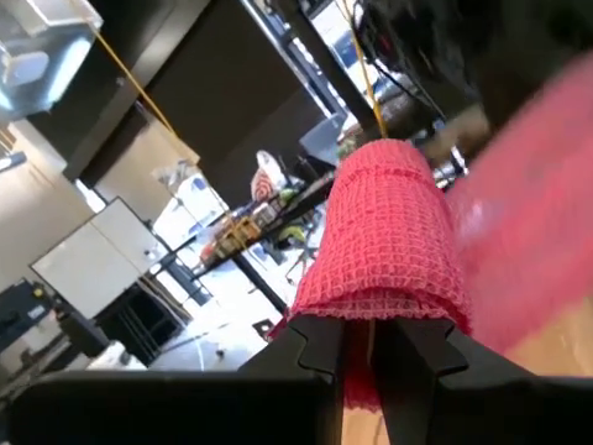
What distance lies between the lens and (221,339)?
3872mm

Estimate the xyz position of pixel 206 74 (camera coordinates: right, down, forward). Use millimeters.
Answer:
(-770, -1271, 3471)

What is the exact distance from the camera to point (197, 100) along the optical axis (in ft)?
11.740

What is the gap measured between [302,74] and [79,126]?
250.5 centimetres

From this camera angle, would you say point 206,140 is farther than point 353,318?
Yes

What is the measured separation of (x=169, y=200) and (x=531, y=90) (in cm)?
445.7

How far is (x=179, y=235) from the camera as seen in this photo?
454.1 cm

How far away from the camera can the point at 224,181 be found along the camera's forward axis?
3.776 metres

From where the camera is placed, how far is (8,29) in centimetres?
291.3

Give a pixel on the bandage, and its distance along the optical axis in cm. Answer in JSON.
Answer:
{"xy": [387, 235], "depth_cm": 9.5}

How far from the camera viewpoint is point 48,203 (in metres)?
4.633

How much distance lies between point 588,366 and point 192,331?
483.1 cm

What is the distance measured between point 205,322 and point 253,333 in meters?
1.475

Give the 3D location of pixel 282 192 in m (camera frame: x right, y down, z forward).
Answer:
(-0.089, -0.193, 2.572)

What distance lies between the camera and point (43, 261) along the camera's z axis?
14.357 ft

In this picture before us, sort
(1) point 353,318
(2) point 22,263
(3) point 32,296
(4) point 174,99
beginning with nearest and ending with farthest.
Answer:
1. (1) point 353,318
2. (3) point 32,296
3. (4) point 174,99
4. (2) point 22,263

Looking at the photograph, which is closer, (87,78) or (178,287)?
(87,78)

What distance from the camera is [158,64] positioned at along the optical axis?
359.4 cm
